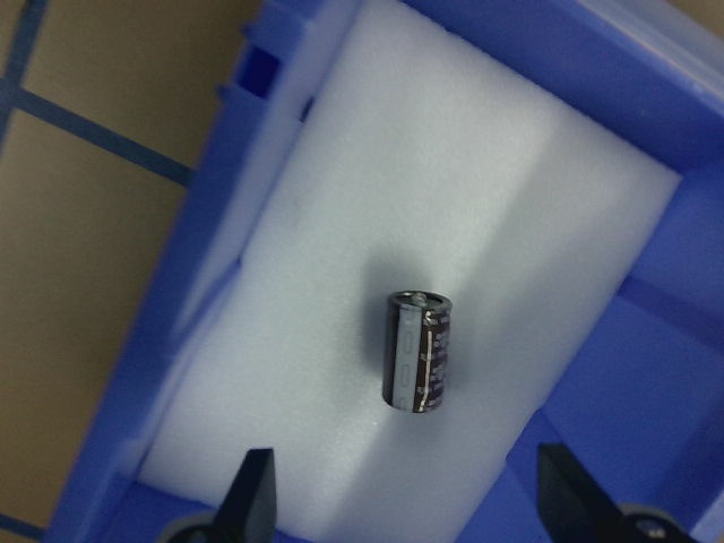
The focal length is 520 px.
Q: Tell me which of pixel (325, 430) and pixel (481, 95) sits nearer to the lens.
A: Pixel (481, 95)
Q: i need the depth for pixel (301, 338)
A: 11 in
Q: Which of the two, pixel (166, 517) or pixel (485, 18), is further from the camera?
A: Pixel (166, 517)
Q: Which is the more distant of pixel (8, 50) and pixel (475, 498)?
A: Pixel (475, 498)
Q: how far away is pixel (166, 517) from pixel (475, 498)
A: 7 in
